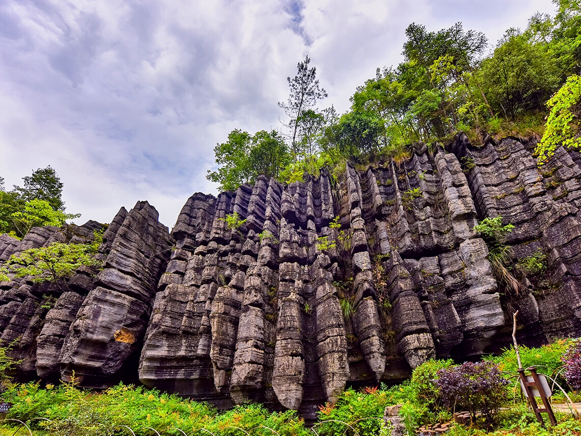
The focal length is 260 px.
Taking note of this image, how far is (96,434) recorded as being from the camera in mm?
6108

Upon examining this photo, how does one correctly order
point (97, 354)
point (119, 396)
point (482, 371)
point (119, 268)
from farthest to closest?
point (119, 268) → point (97, 354) → point (119, 396) → point (482, 371)

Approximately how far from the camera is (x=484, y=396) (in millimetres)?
5325

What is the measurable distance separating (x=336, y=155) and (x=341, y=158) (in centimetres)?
63

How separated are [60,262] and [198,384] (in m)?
9.81

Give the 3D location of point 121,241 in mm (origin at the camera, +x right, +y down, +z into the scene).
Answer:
(-9327, 1272, 14335)

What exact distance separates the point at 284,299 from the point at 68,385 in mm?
8509

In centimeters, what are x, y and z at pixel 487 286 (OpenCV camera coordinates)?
(731, 252, 968)

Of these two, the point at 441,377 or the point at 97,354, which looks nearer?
the point at 441,377

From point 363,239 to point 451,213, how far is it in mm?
4041

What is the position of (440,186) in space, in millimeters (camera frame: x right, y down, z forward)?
(7812, -1660, 13511)

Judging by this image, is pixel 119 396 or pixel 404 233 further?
pixel 404 233

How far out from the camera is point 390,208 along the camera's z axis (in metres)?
14.3

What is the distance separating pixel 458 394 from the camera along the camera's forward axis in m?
5.52

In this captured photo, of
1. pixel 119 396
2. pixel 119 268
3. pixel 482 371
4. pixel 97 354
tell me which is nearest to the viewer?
pixel 482 371

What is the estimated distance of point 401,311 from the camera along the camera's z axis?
9.85 m

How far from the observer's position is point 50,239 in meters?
18.6

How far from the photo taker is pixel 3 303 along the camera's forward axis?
15.3 m

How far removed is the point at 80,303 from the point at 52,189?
25.1m

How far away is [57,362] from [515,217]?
21.0m

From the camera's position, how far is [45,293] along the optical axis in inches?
571

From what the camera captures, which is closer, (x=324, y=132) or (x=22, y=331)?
(x=22, y=331)

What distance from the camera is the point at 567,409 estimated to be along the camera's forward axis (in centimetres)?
491
